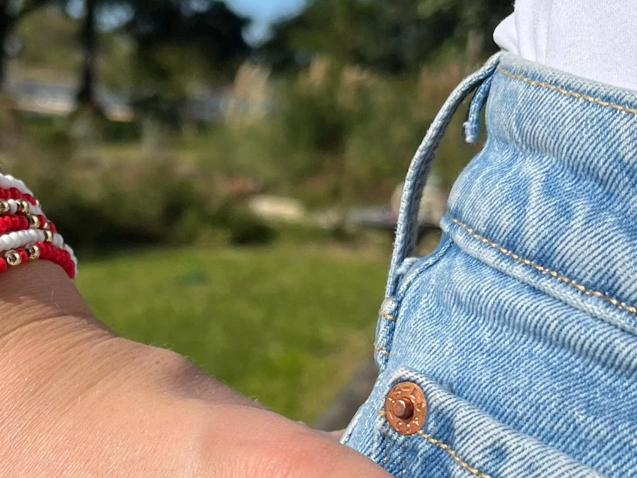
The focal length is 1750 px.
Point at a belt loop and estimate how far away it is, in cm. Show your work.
Location: (422, 170)
Edge pixels: (380, 314), (490, 57)
Size in the image = sqrt((490 - 380)^2 + (314 - 57)^2) = 280 px
Real size: about 5.6 cm
Distance from the camera = focal length * real size / size in the image = 1750 * 5.6 / 280 = 35.0 cm
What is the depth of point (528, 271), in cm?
30.8
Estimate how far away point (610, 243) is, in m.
0.30
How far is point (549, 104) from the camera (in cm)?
31.2
